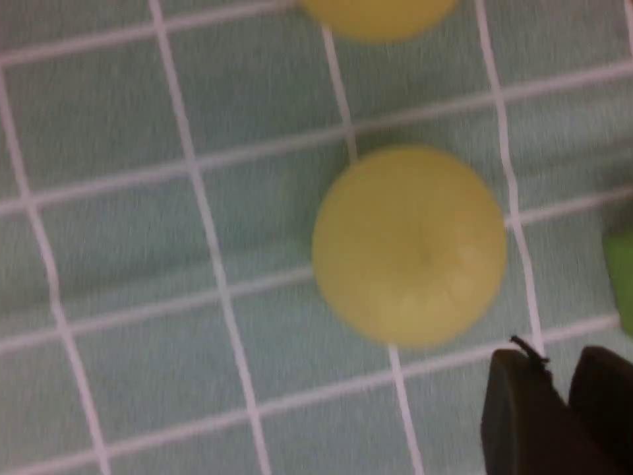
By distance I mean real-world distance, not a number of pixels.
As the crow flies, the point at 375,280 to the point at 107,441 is 10.0 centimetres.
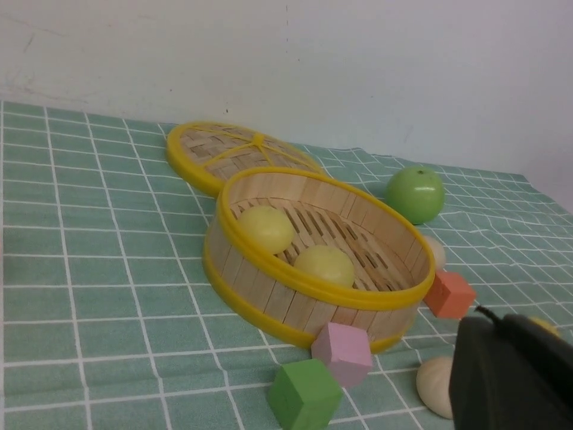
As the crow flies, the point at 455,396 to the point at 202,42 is 68.7 centimetres.
